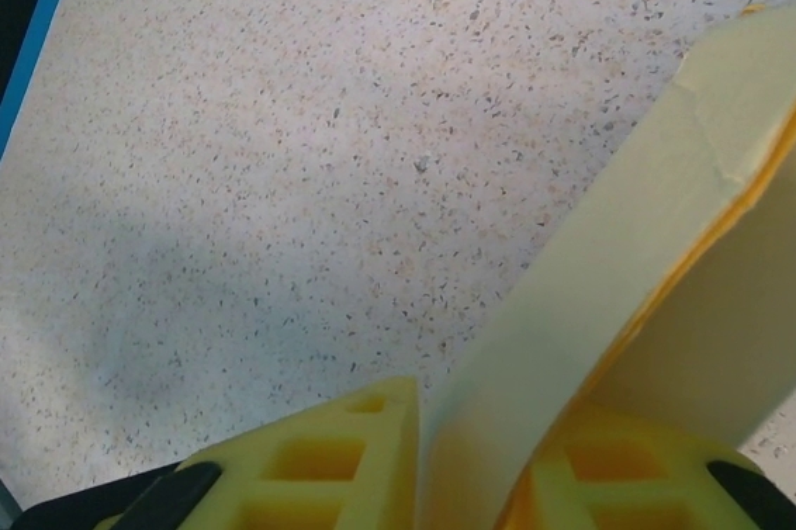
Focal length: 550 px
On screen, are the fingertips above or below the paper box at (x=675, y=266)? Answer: Below.
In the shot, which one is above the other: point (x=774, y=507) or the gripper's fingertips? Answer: The gripper's fingertips.
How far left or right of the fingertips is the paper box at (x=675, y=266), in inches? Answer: 0.9 in right.
